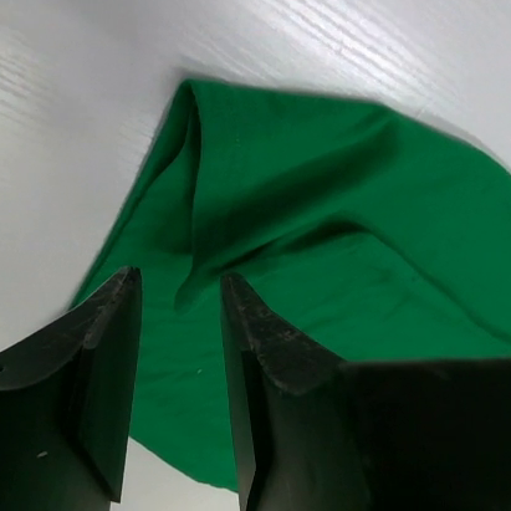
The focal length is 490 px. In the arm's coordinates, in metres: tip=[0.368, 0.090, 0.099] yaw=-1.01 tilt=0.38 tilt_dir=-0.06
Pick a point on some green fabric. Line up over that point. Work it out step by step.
Green fabric: at (378, 231)
Going straight down, the gripper lands at: (144, 152)
Offset right in the picture ≈ 0.127 m
Offset up in the picture ≈ -0.061 m
Picture right, in the arm's axes = (cos(yaw), sin(yaw)) = (cos(-1.01), sin(-1.01)) = (0.532, -0.847)
Picture up, in the arm's axes = (-sin(yaw), cos(yaw)) = (0.847, 0.532)
Move = offset right × picture right + offset up × picture up = 0.127 × (0.532, -0.847) + (-0.061) × (0.847, 0.532) = (0.016, -0.140) m
Target = tip + move = (0.368, 0.090) + (0.016, -0.140) = (0.384, -0.050) m
Distance to move = √(0.016² + (-0.140)²) = 0.141 m
Lined up before moving (within 0.02 m)? 0.141 ≥ 0.02, so no
